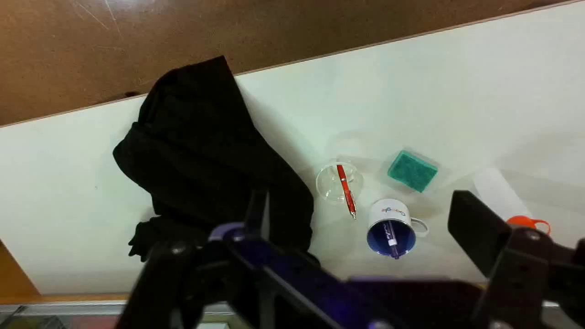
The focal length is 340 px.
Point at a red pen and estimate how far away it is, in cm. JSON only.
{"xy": [346, 189], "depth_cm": 68.2}
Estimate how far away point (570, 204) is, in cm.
66.6
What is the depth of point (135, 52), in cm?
153.7
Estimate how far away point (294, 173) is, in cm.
69.8
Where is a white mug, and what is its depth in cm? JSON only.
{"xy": [387, 211], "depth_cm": 69.4}
